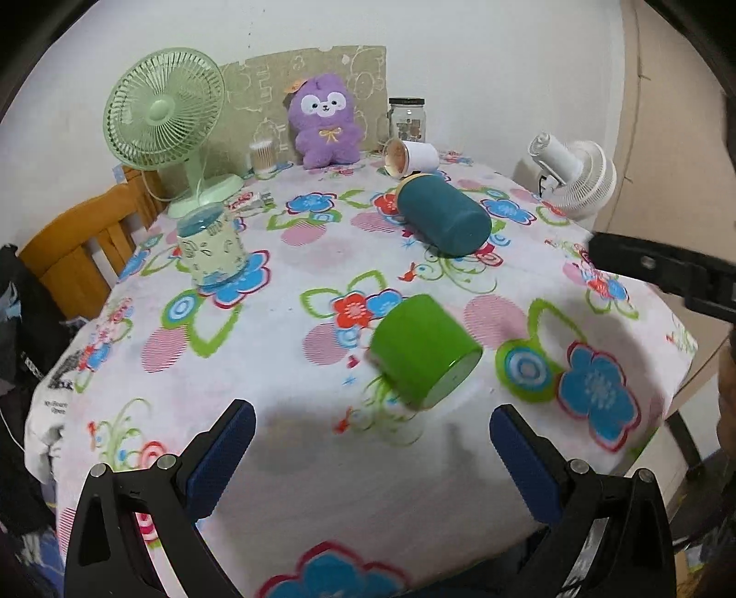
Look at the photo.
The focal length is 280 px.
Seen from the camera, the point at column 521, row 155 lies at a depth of 71 centimetres.
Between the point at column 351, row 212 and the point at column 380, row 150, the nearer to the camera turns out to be the point at column 351, row 212.
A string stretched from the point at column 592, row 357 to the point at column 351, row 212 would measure 32 centimetres.
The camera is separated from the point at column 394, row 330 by 15 centimetres.
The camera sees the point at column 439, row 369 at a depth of 14 centimetres.
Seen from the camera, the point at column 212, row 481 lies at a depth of 7 centimetres.
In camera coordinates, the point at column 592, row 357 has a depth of 18 centimetres.
